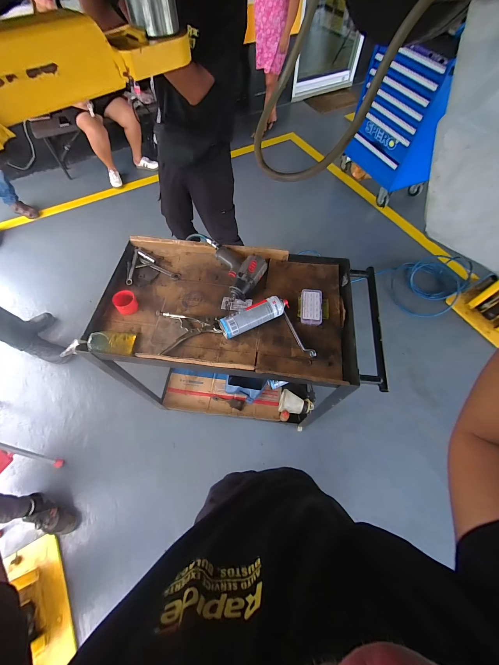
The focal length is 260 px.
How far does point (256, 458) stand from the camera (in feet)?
4.66

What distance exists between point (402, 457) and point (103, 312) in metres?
1.68

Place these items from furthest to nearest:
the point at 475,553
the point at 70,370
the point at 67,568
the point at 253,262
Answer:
the point at 70,370 > the point at 67,568 > the point at 253,262 > the point at 475,553

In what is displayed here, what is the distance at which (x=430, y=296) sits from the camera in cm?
187.8

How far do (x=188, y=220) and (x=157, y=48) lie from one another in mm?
1290

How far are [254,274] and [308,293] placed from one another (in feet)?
0.62

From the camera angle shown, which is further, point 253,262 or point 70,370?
point 70,370

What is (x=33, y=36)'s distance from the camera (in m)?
0.25

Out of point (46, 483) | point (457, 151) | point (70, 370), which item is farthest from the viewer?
point (70, 370)

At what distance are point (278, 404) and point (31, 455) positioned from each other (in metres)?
1.34

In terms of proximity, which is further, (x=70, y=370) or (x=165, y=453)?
(x=70, y=370)

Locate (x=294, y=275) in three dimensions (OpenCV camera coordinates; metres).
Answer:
(0.161, -0.201, 0.903)

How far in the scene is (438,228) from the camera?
0.986ft

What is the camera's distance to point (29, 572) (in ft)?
3.84

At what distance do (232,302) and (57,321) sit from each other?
5.172 feet

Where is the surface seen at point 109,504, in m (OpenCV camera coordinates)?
(-0.717, 0.881, 1.310)

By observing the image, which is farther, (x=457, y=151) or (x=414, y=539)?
(x=414, y=539)

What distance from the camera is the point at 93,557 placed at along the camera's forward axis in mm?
1213

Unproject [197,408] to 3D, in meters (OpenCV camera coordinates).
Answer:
(-0.290, 0.426, 1.434)

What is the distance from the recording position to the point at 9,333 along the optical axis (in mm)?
1412

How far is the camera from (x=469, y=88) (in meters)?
0.20

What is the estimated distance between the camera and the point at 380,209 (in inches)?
94.72

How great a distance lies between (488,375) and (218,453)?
138.8 cm
